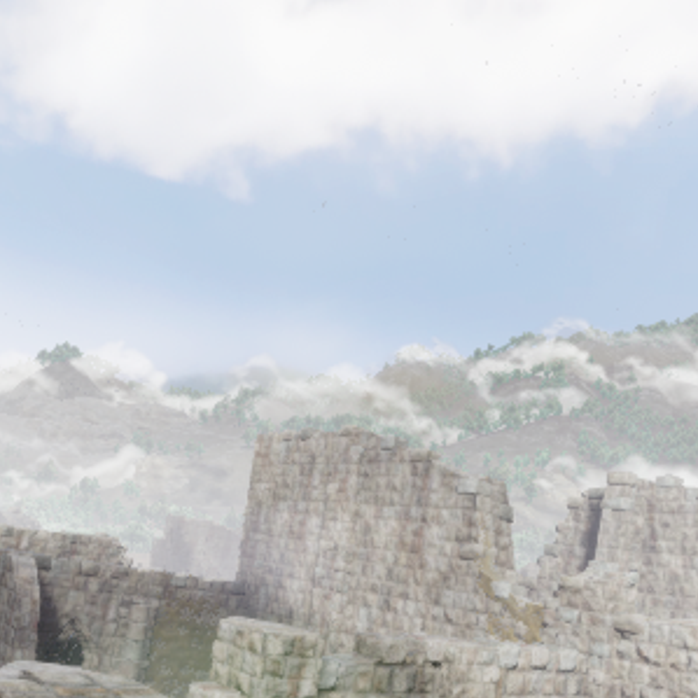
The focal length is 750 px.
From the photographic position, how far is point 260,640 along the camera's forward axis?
10905 millimetres

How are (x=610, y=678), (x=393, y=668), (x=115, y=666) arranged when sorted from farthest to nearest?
(x=115, y=666) → (x=610, y=678) → (x=393, y=668)

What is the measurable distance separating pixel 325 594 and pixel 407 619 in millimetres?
3458

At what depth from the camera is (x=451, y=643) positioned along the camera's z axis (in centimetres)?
1408

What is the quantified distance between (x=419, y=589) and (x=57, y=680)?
18.3 m

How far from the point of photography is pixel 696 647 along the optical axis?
52.9 ft

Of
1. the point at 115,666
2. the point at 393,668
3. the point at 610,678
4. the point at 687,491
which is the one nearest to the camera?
the point at 393,668

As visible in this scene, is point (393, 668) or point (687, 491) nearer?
point (393, 668)

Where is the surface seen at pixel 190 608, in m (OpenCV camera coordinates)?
(-5.84, 9.68, 25.86)

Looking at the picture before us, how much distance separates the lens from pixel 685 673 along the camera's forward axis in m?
16.1

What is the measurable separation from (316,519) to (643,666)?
1254 centimetres

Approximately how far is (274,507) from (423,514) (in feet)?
25.5

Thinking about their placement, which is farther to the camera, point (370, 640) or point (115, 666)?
point (115, 666)

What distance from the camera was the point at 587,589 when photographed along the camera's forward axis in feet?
59.0

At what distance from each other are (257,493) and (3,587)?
10.7m

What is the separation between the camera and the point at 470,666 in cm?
1396

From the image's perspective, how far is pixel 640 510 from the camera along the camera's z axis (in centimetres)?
2753

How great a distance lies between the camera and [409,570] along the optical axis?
74.1 feet

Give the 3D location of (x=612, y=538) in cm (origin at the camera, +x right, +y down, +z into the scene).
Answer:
(938, 712, 2701)

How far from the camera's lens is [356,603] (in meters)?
23.8

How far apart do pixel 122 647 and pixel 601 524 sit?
57.8 feet

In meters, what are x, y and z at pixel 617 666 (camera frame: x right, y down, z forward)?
(6.22, 7.60, 17.17)

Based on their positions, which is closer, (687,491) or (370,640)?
(370,640)
